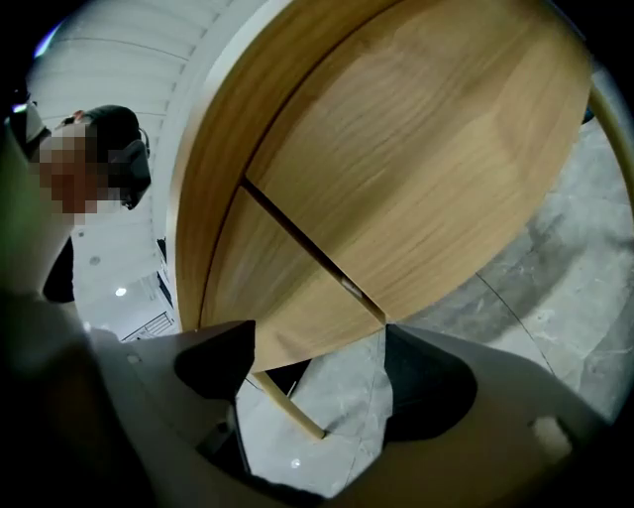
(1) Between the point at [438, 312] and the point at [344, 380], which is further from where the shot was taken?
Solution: the point at [344, 380]
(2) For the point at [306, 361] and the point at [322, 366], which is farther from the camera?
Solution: the point at [306, 361]
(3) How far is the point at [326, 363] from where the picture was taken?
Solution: 0.593 m
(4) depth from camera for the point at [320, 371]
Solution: 0.568 m
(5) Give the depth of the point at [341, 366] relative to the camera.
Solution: 0.503 m
